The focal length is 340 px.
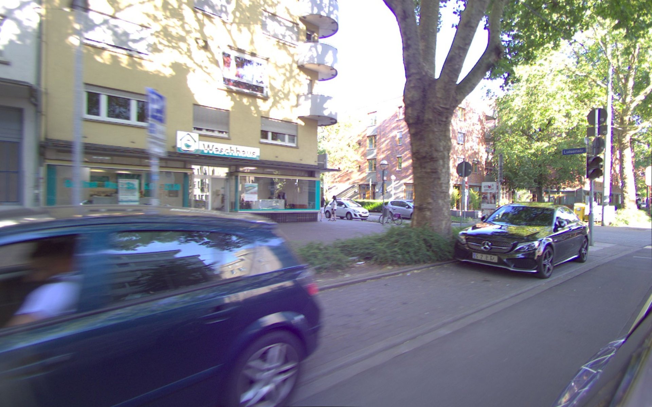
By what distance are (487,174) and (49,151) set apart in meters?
45.8

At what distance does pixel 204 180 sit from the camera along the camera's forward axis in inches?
764

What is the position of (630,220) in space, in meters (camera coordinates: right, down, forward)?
(19.64, 1.28, 21.44)

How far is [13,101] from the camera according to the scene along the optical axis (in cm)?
1135

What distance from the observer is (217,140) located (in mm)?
16069

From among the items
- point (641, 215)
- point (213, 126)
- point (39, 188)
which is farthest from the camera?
point (641, 215)

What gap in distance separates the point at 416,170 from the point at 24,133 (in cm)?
1300

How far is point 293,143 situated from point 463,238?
42.3 ft

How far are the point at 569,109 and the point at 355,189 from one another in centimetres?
2809

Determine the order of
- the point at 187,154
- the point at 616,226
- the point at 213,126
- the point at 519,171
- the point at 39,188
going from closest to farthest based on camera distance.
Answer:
1. the point at 39,188
2. the point at 187,154
3. the point at 213,126
4. the point at 616,226
5. the point at 519,171

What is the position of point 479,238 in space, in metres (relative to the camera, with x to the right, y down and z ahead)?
(3.37, 0.80, 7.20)

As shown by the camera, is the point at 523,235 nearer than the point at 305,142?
Yes

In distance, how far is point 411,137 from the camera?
27.9ft

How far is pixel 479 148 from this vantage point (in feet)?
143

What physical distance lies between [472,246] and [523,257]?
96 cm

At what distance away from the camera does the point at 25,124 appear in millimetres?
11546

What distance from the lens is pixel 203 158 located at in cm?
1492

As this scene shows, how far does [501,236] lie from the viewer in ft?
22.2

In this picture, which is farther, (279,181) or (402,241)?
(279,181)

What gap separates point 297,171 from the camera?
68.9 feet

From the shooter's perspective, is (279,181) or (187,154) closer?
(187,154)

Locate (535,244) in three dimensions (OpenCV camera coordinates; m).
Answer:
(4.18, 0.84, 6.58)

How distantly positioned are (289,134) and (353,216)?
27.7ft
